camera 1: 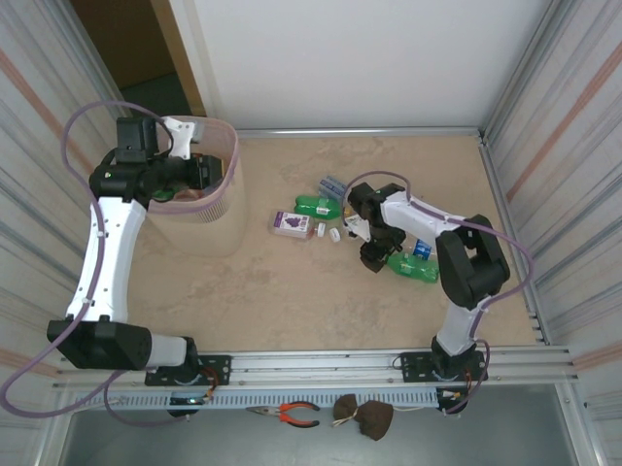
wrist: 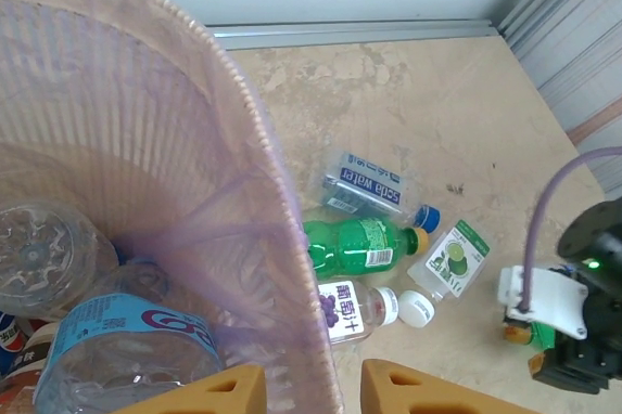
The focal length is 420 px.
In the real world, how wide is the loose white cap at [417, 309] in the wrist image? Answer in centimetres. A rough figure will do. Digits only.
4
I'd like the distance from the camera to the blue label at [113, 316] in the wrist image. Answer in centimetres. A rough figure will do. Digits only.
17
